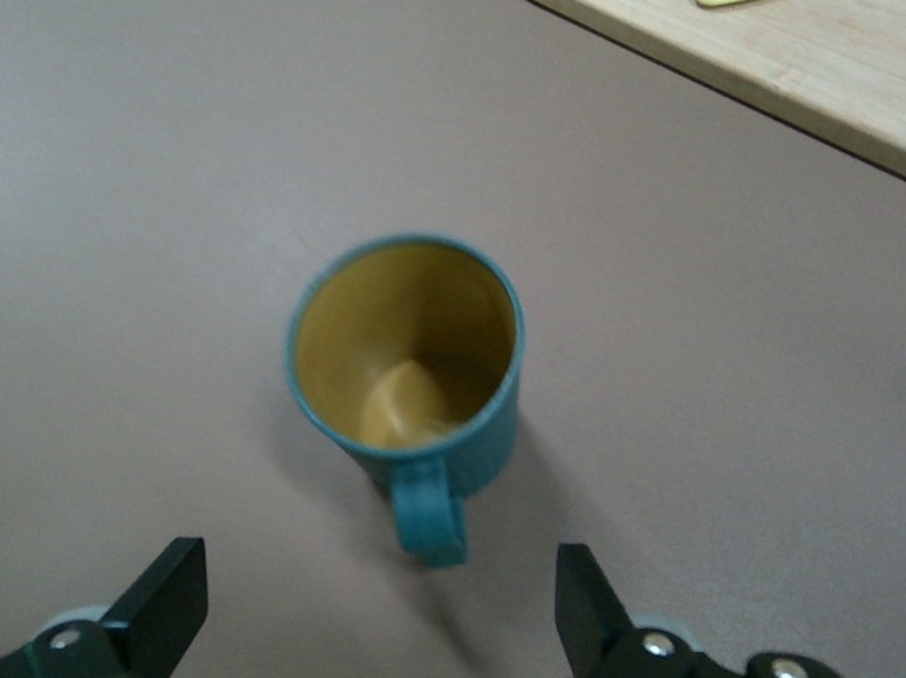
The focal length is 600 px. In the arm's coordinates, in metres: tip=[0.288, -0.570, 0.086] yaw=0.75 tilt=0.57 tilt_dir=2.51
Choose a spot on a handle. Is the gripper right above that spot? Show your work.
Handle: at (426, 511)
Where the gripper would land: (427, 601)
Error right in the image ≈ 0.012 m
Error up in the image ≈ 0.019 m
Image right, in the arm's axes = (cos(yaw), sin(yaw)) = (cos(0.75), sin(0.75)) = (0.732, 0.682)
Image up, in the arm's axes = (-sin(yaw), cos(yaw)) = (-0.682, 0.732)
Move = error right × image right + error up × image up = 0.012 × (0.732, 0.682) + 0.019 × (-0.682, 0.732) = (-0.004, 0.022) m
Goal = tip + move = (0.288, -0.570) + (-0.004, 0.022) = (0.284, -0.548) m
Length of the move = √((-0.004)² + 0.022²) = 0.022 m
Lined up (within 0.02 m)? 0.022 ≥ 0.02, so no
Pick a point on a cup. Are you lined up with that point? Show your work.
Cup: at (406, 343)
Where the gripper would land: (427, 601)
Error right in the image ≈ -0.003 m
Error up in the image ≈ 0.111 m
Image right, in the arm's axes = (cos(yaw), sin(yaw)) = (cos(0.75), sin(0.75)) = (0.732, 0.682)
Image up, in the arm's axes = (-sin(yaw), cos(yaw)) = (-0.682, 0.732)
Move = error right × image right + error up × image up = -0.003 × (0.732, 0.682) + 0.111 × (-0.682, 0.732) = (-0.078, 0.079) m
Goal = tip + move = (0.288, -0.570) + (-0.078, 0.079) = (0.210, -0.491) m
Length of the move = √((-0.078)² + 0.079²) = 0.111 m
Lined up (within 0.02 m)? 0.111 ≥ 0.02, so no
